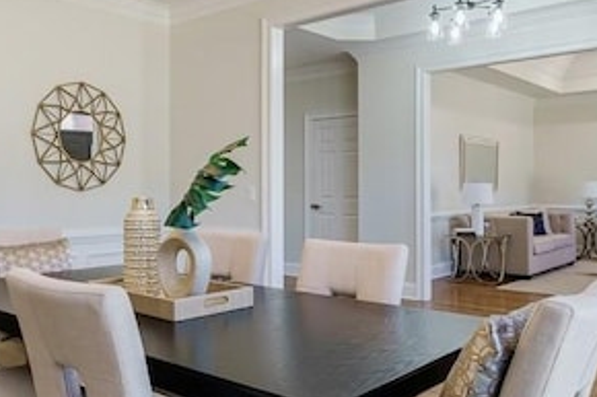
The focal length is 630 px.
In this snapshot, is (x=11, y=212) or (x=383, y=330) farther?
(x=11, y=212)

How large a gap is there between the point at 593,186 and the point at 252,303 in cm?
830

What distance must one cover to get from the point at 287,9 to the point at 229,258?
208cm

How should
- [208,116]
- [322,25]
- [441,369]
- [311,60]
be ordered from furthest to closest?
[311,60] → [322,25] → [208,116] → [441,369]

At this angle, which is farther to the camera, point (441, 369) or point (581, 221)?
point (581, 221)

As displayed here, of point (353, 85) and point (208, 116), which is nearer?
point (208, 116)

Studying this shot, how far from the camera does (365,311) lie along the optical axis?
2177 millimetres

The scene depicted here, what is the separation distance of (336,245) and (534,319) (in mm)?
1403

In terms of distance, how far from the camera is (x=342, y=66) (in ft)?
24.3

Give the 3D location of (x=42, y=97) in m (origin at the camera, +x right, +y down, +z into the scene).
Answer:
(-1.78, -0.70, 4.13)

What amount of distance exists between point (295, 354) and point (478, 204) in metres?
6.33

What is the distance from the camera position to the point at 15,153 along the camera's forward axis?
3977mm

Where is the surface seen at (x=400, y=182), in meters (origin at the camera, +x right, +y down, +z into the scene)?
(0.96, -0.17, 6.41)

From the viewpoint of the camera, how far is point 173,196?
16.1ft

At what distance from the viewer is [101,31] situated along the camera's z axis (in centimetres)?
452

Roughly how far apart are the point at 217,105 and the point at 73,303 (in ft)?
11.5

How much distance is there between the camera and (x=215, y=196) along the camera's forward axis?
2.09 meters

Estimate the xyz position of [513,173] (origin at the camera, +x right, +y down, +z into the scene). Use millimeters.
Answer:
(3079, -380, 9833)

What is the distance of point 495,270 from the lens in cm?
770

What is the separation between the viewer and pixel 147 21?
4.84 metres

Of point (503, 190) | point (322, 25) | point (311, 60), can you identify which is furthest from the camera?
point (503, 190)

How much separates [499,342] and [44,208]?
11.7 ft

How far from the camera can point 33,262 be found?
2.79 m
